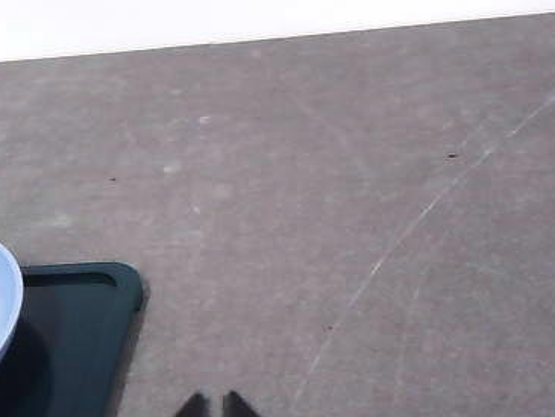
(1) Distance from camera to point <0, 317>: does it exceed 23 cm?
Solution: yes
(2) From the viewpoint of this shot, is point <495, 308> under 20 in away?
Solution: yes
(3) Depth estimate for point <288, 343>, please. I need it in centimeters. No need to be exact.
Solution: 31 cm from the camera.
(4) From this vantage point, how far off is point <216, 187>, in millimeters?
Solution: That's 442 mm.
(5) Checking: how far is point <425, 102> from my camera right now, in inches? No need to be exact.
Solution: Around 21 in.
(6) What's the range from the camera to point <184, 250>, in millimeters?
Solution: Roughly 380 mm from the viewpoint.
